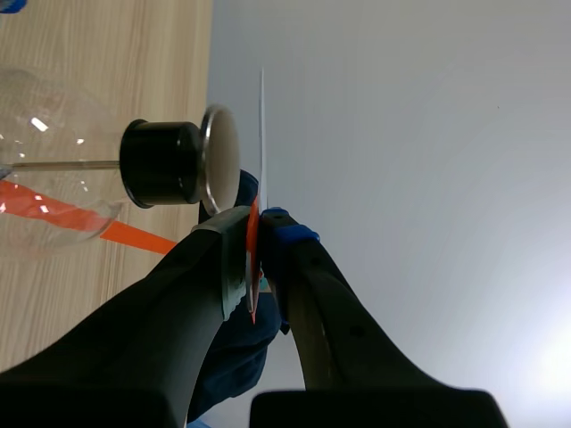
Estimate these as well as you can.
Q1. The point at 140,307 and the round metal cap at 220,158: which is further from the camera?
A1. The round metal cap at 220,158.

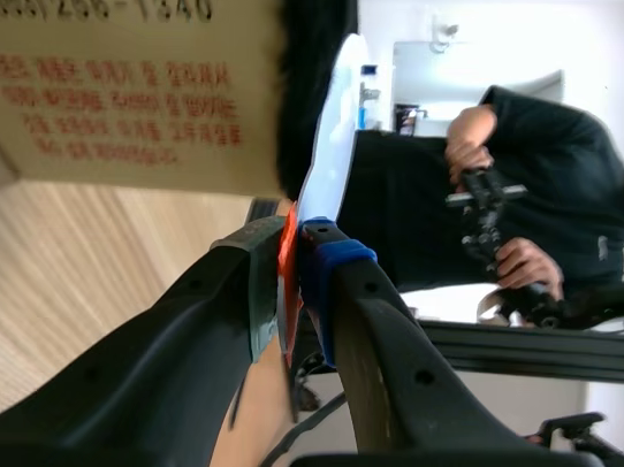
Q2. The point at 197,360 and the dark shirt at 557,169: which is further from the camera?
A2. The dark shirt at 557,169.

